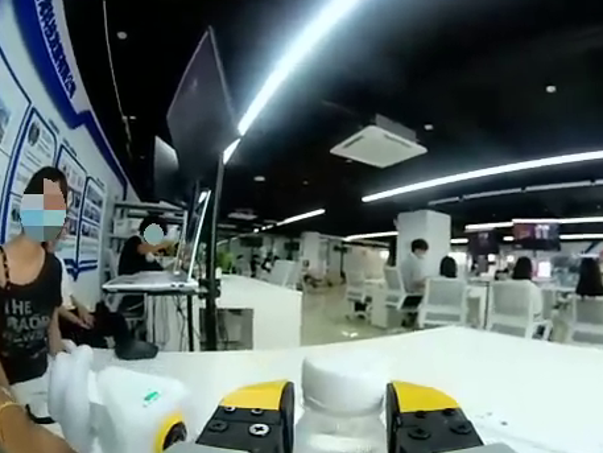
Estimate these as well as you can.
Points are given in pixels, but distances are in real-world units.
The straight-line distance between the spot at pixel (438, 358) and the spot at pixel (99, 254) is 4.64 m.
The straight-line distance between the spot at pixel (223, 128) and the spot at pixel (279, 289) is 1.66 m.
The straight-line distance between the spot at pixel (210, 279) and the spot at pixel (368, 238) is 4.74 m.
